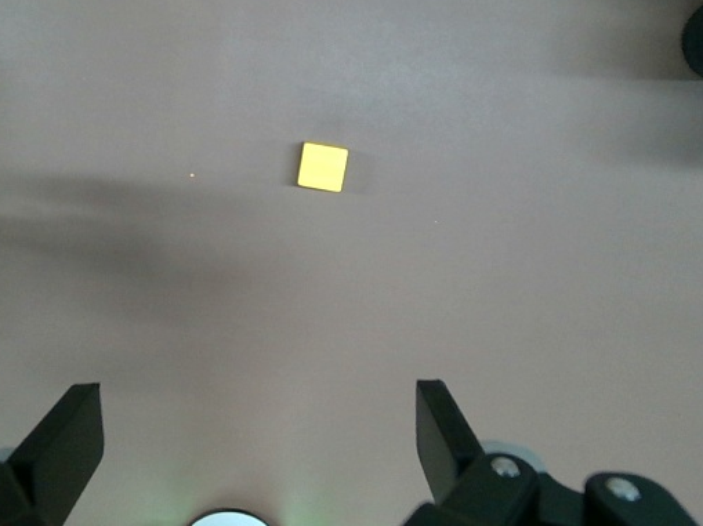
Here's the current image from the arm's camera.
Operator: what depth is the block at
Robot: The depth is 60.2 centimeters.
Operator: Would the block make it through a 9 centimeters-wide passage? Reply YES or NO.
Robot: YES
